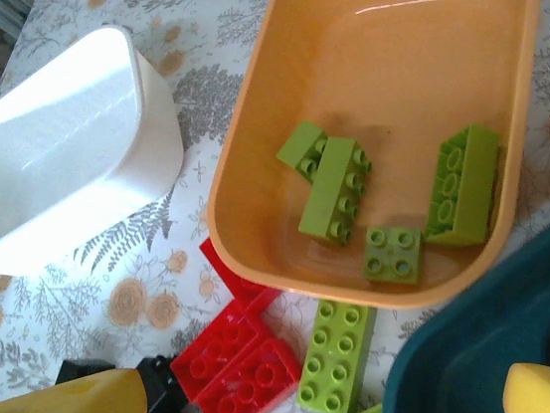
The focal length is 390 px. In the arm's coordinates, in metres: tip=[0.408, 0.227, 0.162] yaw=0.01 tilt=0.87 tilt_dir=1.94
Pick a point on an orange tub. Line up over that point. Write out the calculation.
Orange tub: pixel (248, 159)
Going straight down, the gripper lands at: (395, 385)
Error right in the picture ≈ -0.086 m
Error up in the picture ≈ 0.137 m
Picture right, in the arm's axes = (cos(yaw), sin(yaw)) = (cos(0.01), sin(0.01)) = (1.000, 0.010)
Picture up, in the arm's axes = (-sin(yaw), cos(yaw)) = (-0.010, 1.000)
Move = error right × picture right + error up × picture up = -0.086 × (1.000, 0.010) + 0.137 × (-0.010, 1.000) = (-0.087, 0.136) m
Goal = tip + move = (0.408, 0.227) + (-0.087, 0.136) = (0.321, 0.363) m
Distance to move = √((-0.087)² + 0.136²) = 0.161 m
Lined up already (within 0.02 m)? 0.161 ≥ 0.02, so no
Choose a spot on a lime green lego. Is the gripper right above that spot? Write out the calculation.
Lime green lego: pixel (337, 355)
Going straight down, the gripper lands at: (395, 385)
Error right in the picture ≈ -0.042 m
Error up in the picture ≈ 0.016 m
Picture right, in the arm's axes = (cos(yaw), sin(yaw)) = (cos(0.01), sin(0.01)) = (1.000, 0.010)
Picture up, in the arm's axes = (-sin(yaw), cos(yaw)) = (-0.010, 1.000)
Move = error right × picture right + error up × picture up = -0.042 × (1.000, 0.010) + 0.016 × (-0.010, 1.000) = (-0.042, 0.016) m
Goal = tip + move = (0.408, 0.227) + (-0.042, 0.016) = (0.366, 0.243) m
Distance to move = √((-0.042)² + 0.016²) = 0.045 m
Lined up (within 0.02 m)? 0.045 ≥ 0.02, so no
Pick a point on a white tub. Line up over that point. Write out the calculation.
White tub: pixel (79, 139)
Going straight down, the gripper lands at: (395, 385)
Error right in the picture ≈ -0.323 m
Error up in the picture ≈ 0.243 m
Picture right, in the arm's axes = (cos(yaw), sin(yaw)) = (cos(0.01), sin(0.01)) = (1.000, 0.010)
Picture up, in the arm's axes = (-sin(yaw), cos(yaw)) = (-0.010, 1.000)
Move = error right × picture right + error up × picture up = -0.323 × (1.000, 0.010) + 0.243 × (-0.010, 1.000) = (-0.325, 0.240) m
Goal = tip + move = (0.408, 0.227) + (-0.325, 0.240) = (0.083, 0.467) m
Distance to move = √((-0.325)² + 0.240²) = 0.404 m
Lined up already (within 0.02 m)? 0.404 ≥ 0.02, so no
